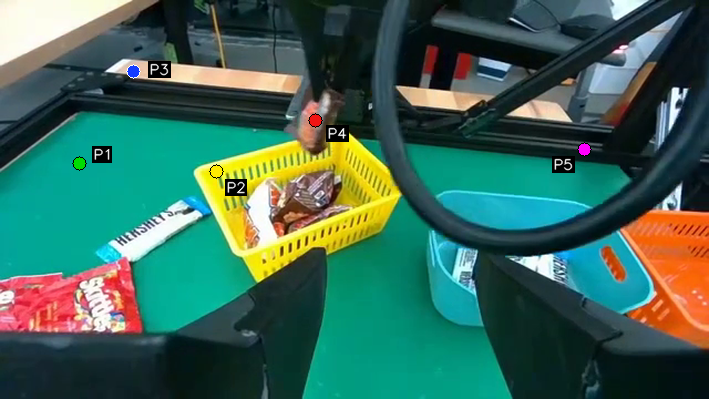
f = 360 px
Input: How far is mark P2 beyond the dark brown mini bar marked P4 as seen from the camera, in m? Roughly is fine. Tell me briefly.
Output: Close to 0.07 meters.
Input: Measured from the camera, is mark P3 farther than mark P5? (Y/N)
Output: Y
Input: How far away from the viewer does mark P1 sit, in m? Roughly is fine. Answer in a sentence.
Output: The camera is 0.38 meters from mark P1.
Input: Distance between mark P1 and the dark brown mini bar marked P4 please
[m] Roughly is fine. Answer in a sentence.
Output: My estimate is 0.30 meters.
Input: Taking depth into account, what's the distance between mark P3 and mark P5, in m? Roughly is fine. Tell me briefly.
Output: Close to 0.66 meters.
